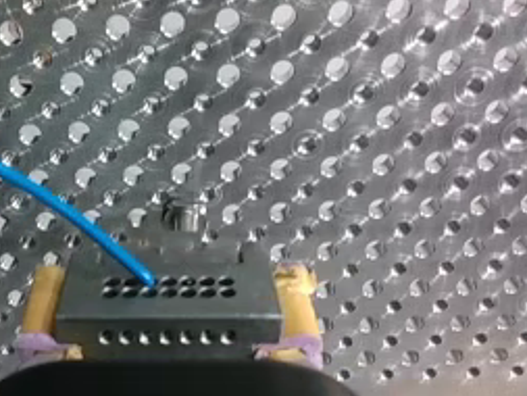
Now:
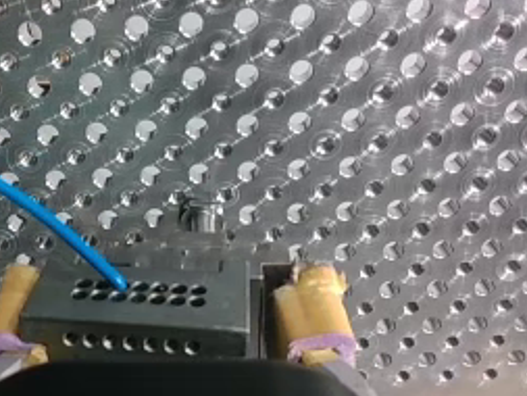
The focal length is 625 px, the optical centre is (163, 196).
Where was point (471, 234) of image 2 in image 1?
[453, 234]
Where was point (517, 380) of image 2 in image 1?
[500, 378]
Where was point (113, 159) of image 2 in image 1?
[96, 159]
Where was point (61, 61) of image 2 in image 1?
[42, 60]
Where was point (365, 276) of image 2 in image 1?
[348, 274]
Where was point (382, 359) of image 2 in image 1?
[365, 357]
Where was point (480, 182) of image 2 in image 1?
[461, 181]
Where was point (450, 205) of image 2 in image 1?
[432, 204]
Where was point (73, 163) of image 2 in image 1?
[56, 163]
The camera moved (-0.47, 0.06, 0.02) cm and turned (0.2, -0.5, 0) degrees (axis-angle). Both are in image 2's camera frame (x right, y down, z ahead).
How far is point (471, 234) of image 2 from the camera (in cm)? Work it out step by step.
Match in image 1: (453, 234)
Lens distortion: small
Without the rotation = (453, 234) rotated by (-0.2, 0.5, 0) degrees = (460, 236)
Disparity in x = 460 - 471 = -11 px
Pixels from centre = 460 - 163 = 297 px
Depth = (focal length × move right - pixels from centre × move ahead) / disparity = (625 × (-0.47) - 297 × 0.02) / (-11) = (-293.75 - 5.94) / (-11) = -299.69 / (-11) = 27.2 cm
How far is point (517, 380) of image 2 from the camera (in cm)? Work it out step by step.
Match in image 1: (500, 378)
Lens distortion: small
Without the rotation = (500, 378) rotated by (-0.2, 0.5, 0) degrees = (507, 381)
Disparity in x = 507 - 517 = -10 px
Pixels from centre = 507 - 163 = 344 px
Depth = (focal length × move right - pixels from centre × move ahead) / disparity = (625 × (-0.47) - 344 × 0.02) / (-10) = (-293.75 - 6.88) / (-10) = -300.63 / (-10) = 30.1 cm
